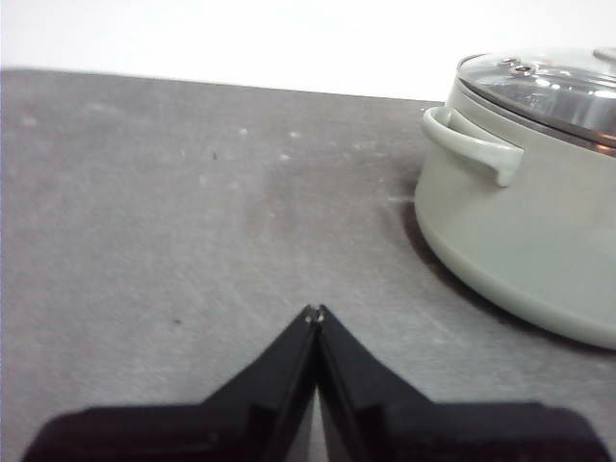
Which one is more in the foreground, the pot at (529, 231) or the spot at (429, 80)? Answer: The pot at (529, 231)
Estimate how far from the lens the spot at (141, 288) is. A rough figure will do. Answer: Around 29 cm
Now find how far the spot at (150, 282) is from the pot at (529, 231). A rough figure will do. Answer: Around 24 cm
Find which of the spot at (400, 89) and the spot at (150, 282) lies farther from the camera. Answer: The spot at (400, 89)
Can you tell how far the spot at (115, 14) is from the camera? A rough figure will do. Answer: Around 64 cm
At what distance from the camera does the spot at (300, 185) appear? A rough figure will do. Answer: Around 44 cm
